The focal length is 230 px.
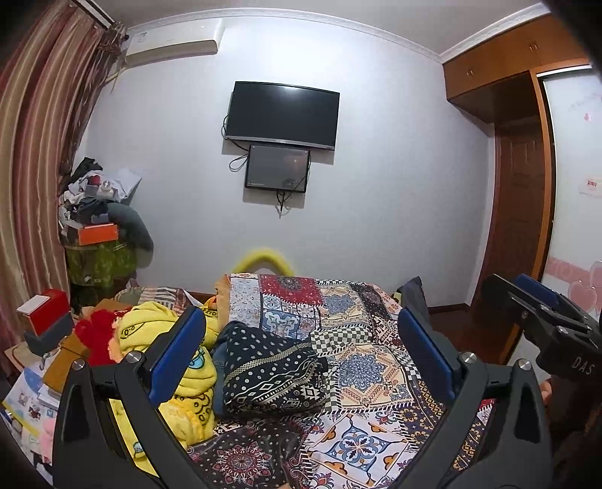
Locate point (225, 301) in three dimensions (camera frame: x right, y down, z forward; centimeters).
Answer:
(-23.7, 18.4, 67.8)

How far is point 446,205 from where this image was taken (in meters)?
1.733

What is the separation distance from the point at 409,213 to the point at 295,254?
3.162 ft

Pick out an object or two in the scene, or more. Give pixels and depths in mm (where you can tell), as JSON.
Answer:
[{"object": "crumpled yellow cartoon-print garment", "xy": [199, 379], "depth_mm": 396}, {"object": "red plush toy", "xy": [96, 334]}, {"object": "patchwork bedspread", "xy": [369, 376], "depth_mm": 468}]

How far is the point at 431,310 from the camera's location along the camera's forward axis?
1.935 m

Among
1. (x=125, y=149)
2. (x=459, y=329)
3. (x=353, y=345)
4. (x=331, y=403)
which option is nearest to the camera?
(x=331, y=403)

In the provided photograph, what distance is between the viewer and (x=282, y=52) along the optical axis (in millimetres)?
1290

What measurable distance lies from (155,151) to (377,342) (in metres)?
1.767

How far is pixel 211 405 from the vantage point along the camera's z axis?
1.240ft

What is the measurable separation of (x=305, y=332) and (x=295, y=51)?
1.826 meters

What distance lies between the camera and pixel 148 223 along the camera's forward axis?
56.50 inches

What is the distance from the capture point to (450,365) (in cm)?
6.9

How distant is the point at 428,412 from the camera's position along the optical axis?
337 mm

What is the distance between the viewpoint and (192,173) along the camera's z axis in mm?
1421

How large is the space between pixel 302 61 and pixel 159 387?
1.886 metres

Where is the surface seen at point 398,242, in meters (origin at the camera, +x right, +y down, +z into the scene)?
(0.775, -0.005, 1.732)

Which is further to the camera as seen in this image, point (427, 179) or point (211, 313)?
point (427, 179)

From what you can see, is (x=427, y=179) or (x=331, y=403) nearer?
(x=331, y=403)
